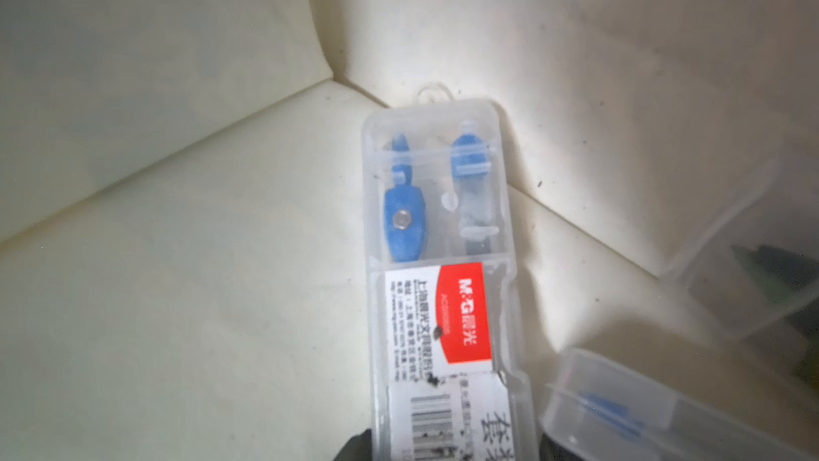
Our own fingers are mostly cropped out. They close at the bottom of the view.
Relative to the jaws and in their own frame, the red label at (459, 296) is 0.1 cm right, 3.9 cm up and 1.3 cm forward.
